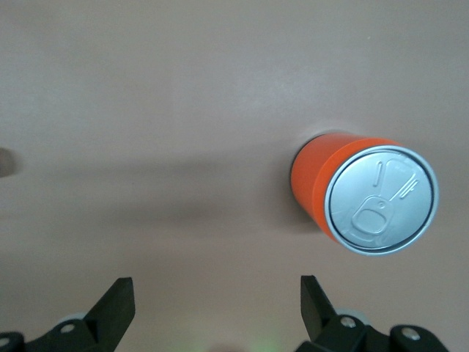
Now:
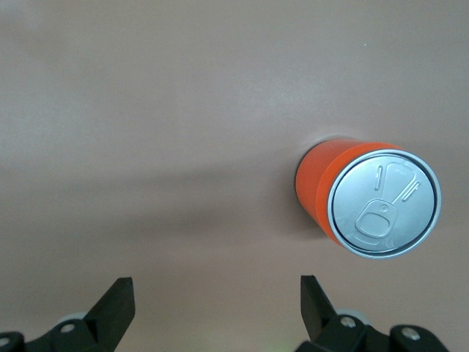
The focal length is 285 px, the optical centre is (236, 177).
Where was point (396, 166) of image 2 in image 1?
[395, 162]
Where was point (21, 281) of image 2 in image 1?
[4, 267]
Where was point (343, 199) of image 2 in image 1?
[341, 194]
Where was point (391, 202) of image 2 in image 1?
[389, 199]
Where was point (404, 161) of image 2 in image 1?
[404, 158]
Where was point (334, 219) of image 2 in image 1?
[331, 214]
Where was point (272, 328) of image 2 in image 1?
[260, 320]
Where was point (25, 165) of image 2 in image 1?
[9, 146]
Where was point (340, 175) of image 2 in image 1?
[339, 170]
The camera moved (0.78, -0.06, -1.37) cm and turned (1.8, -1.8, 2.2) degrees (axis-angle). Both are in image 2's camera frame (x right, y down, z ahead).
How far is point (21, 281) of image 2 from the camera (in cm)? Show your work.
In image 1: (4, 267)
Lens distortion: small
Corrected for the turn = (4, 267) rotated by (-1.8, 1.8, -2.2) degrees = (20, 283)
Parallax in y = 283 - 281 = 2 px, too small to triangulate
Depth by eye ≈ 66.9 cm
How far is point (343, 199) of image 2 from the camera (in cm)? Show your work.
In image 1: (341, 194)
Lens distortion: small
Corrected for the turn = (341, 194) rotated by (-1.8, 1.8, -2.2) degrees = (352, 199)
Parallax in x = 352 - 343 = 9 px, too small to triangulate
Depth by eye ≈ 42.0 cm
